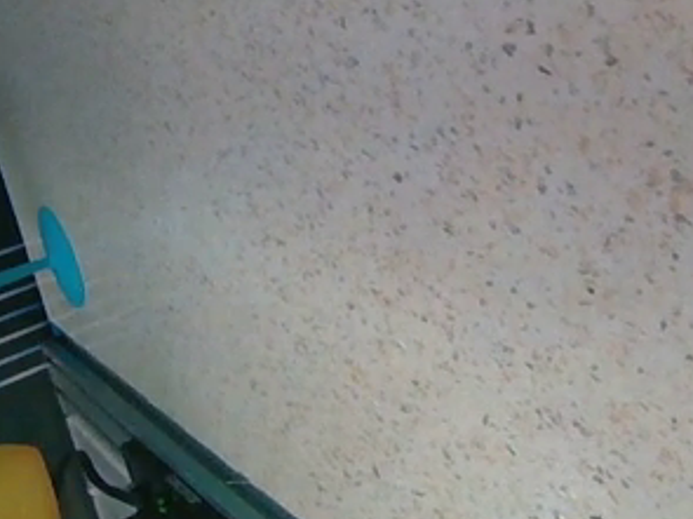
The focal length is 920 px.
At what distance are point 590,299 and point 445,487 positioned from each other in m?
0.12

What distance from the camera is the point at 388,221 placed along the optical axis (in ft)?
0.94

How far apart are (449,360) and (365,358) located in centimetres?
5.5

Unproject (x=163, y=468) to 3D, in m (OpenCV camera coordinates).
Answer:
(-0.114, 0.132, 0.632)

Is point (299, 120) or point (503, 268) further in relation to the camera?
point (299, 120)

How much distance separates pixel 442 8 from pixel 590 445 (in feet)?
0.40

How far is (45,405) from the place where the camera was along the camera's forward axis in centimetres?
88.2

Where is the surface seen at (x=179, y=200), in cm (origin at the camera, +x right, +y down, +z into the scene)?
(-7.5, -2.8, 44.1)

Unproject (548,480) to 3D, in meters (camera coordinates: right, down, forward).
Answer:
(0.058, 0.063, 0.266)

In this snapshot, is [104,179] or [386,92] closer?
[386,92]

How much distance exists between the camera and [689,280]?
0.625 ft

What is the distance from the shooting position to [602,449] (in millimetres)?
239

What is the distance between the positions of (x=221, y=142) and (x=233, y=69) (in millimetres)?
41

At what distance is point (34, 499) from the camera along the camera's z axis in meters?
0.10

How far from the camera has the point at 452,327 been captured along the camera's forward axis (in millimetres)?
279

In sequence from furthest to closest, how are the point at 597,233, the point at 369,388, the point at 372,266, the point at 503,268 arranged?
the point at 369,388 → the point at 372,266 → the point at 503,268 → the point at 597,233

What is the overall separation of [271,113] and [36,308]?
0.59 meters

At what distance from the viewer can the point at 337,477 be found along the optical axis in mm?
401

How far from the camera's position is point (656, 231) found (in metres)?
0.19

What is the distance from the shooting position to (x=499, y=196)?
0.775 ft

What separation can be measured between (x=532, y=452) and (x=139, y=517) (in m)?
0.39

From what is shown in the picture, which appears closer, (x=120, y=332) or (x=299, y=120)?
(x=299, y=120)

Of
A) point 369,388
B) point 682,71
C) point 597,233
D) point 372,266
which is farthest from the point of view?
point 369,388
